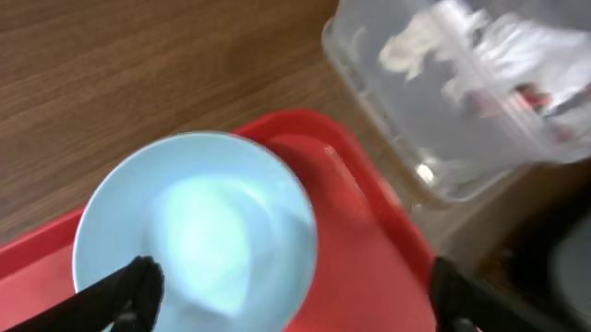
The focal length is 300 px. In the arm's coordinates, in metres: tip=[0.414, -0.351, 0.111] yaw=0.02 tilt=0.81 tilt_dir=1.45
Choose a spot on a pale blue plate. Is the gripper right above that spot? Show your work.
Pale blue plate: pixel (199, 204)
Going straight down, the gripper lands at: (271, 273)
Offset right in the picture ≈ -0.048 m
Offset up in the picture ≈ 0.043 m
Picture right, in the arm's axes = (cos(yaw), sin(yaw)) = (cos(0.02), sin(0.02)) = (1.000, 0.020)
Picture up, in the arm's axes = (-sin(yaw), cos(yaw)) = (-0.020, 1.000)
Move = offset right × picture right + offset up × picture up = -0.048 × (1.000, 0.020) + 0.043 × (-0.020, 1.000) = (-0.049, 0.042) m
Target = tip + move = (0.414, -0.351) + (-0.049, 0.042) = (0.365, -0.309) m
Distance to move = √((-0.049)² + 0.042²) = 0.065 m
Lined up (within 0.02 m)? 0.065 ≥ 0.02, so no
